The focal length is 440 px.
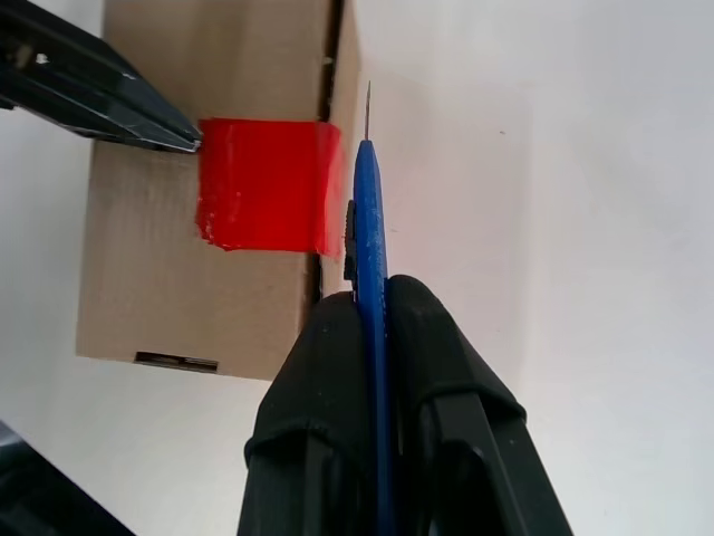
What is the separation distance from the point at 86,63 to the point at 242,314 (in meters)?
0.093

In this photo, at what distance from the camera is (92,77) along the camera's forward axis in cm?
13.9

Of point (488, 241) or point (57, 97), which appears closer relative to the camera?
point (57, 97)

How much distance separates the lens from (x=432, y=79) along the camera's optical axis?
0.758 ft

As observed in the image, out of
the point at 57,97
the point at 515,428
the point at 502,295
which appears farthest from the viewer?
the point at 502,295

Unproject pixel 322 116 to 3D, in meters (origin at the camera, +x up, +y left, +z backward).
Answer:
(0.049, 0.009, -0.146)

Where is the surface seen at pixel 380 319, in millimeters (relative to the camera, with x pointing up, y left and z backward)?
(-9, -5, -76)

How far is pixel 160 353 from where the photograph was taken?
14.9cm

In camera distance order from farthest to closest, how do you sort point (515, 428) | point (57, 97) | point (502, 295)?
point (502, 295) → point (57, 97) → point (515, 428)

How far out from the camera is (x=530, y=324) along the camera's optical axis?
0.715 feet

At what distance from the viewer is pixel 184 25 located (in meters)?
0.153

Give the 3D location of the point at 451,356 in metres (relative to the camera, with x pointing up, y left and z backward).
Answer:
(-0.013, -0.015, -0.064)

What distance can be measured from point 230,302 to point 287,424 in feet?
0.300

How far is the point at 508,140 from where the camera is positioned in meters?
0.226

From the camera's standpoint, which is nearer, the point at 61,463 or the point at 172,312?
the point at 172,312

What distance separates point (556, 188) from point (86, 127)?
206 mm

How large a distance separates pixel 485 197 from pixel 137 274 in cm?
16.4

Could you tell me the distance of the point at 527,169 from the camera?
0.736ft

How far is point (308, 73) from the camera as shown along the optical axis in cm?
14.6

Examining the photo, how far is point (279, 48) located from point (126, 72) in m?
0.050

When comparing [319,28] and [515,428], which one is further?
[319,28]

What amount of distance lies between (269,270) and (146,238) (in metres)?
0.045

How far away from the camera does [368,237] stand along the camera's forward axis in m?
0.089
